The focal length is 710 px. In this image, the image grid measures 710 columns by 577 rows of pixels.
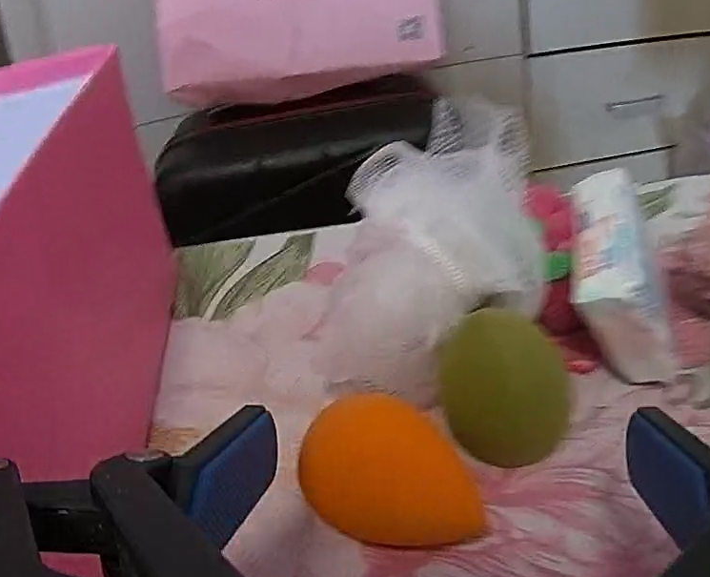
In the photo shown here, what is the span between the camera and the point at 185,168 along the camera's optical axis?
77.3 centimetres

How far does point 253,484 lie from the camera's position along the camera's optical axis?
0.13 metres

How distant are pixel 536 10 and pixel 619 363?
819mm

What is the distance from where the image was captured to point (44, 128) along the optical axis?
275 millimetres

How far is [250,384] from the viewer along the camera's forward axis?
26.0 centimetres

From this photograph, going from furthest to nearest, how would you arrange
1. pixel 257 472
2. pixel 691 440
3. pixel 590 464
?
pixel 590 464
pixel 257 472
pixel 691 440

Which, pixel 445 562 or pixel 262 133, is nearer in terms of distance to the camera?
pixel 445 562

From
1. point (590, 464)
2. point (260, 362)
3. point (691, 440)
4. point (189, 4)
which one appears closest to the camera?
point (691, 440)

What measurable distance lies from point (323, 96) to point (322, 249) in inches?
21.16

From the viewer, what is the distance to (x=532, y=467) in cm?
21.1

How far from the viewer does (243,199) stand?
0.77m

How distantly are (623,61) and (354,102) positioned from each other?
0.45 meters

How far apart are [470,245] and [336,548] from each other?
101 mm

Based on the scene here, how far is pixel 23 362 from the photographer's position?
0.16m

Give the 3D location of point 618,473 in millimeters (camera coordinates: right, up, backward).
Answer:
(79, -57, -202)

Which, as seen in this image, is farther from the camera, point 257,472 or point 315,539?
point 315,539

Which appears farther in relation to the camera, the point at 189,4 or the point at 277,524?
the point at 189,4

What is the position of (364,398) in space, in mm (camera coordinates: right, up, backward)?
(2, -30, -195)

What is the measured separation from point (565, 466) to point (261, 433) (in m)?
0.11

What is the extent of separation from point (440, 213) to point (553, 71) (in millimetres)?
840

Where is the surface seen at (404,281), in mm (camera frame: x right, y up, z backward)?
(15, 2, -216)

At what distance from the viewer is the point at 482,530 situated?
18.7cm

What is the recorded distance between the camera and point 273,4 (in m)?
0.75
